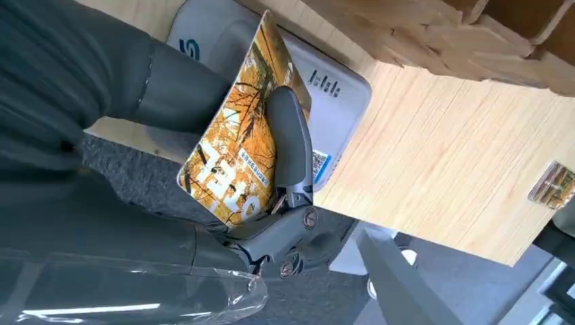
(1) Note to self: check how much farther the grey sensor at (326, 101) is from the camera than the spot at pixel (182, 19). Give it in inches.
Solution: Depth-wise, the grey sensor at (326, 101) exceeds the spot at pixel (182, 19) by 1.4 inches.
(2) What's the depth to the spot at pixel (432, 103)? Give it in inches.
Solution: The spot at pixel (432, 103) lies at roughly 10.1 inches from the camera.
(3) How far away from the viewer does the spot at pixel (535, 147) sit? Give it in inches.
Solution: In this image, the depth of the spot at pixel (535, 147) is roughly 13.7 inches.
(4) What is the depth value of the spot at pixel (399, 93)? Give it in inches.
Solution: The distance from the camera to the spot at pixel (399, 93) is 9.4 inches.
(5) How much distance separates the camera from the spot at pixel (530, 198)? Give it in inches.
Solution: The spot at pixel (530, 198) appears at a camera distance of 15.4 inches.
